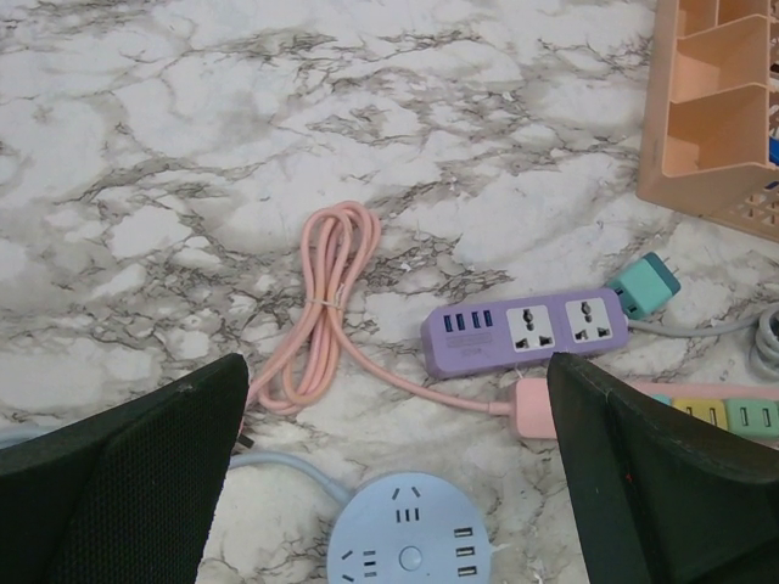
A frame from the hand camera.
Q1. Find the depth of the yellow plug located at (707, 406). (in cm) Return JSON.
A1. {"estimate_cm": 36.1}

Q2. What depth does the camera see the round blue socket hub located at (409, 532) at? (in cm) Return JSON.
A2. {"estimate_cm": 34.6}

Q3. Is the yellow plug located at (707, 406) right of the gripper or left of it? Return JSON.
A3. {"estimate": "right"}

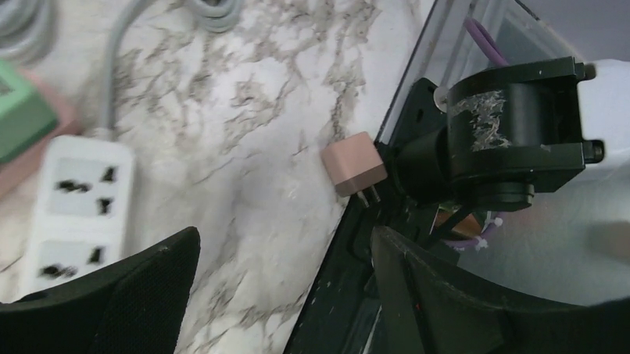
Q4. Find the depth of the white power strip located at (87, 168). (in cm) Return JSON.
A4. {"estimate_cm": 20.3}

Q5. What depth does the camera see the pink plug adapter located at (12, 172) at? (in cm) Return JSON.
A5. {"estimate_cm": 19.7}

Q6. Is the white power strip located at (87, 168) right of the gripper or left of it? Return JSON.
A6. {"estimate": "left"}

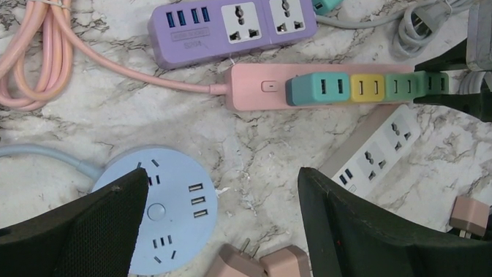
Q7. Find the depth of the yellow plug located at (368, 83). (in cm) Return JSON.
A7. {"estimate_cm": 28.8}

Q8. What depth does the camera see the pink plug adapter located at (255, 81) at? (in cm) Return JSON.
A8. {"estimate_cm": 29.7}

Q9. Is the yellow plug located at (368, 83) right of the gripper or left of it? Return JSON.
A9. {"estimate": "right"}

